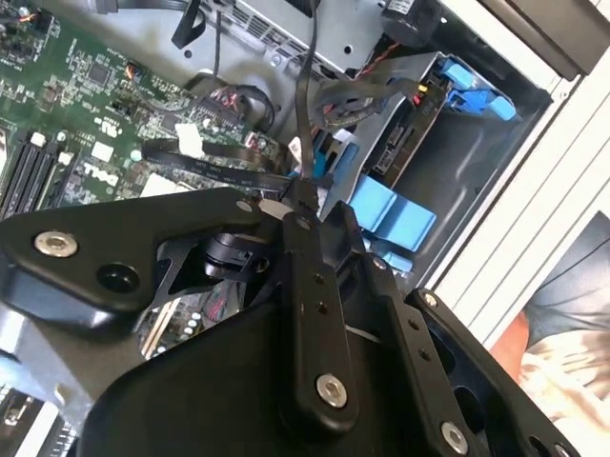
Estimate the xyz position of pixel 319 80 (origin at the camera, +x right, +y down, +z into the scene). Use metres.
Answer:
(0.012, -0.119, 0.304)

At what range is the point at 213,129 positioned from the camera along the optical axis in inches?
11.62

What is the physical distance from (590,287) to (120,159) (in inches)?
32.53

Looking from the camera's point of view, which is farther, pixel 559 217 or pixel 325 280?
pixel 559 217

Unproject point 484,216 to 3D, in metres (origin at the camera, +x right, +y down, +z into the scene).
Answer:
(0.104, -0.007, 0.216)

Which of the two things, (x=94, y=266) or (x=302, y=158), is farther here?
(x=302, y=158)

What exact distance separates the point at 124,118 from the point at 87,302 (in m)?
0.27

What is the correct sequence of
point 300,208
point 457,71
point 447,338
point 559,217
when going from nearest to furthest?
1. point 447,338
2. point 300,208
3. point 457,71
4. point 559,217

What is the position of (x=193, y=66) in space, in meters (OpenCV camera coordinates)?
(-0.088, -0.129, 0.298)

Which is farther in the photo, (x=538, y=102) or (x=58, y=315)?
(x=538, y=102)

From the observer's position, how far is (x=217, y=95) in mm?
294

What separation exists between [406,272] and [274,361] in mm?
183

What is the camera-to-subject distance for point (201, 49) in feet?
0.97

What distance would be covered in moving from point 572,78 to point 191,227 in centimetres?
21.1

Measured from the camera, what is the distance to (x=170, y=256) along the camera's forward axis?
0.09 meters

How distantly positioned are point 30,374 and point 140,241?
0.03 metres

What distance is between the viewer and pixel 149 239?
0.08m

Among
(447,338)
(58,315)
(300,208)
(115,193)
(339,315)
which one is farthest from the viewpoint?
(115,193)

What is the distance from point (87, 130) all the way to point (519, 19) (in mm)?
292

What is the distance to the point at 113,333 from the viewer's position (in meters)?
0.07

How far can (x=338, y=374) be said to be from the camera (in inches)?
2.68

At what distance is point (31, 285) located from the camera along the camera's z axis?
0.06 m

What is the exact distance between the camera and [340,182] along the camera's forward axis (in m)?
0.23
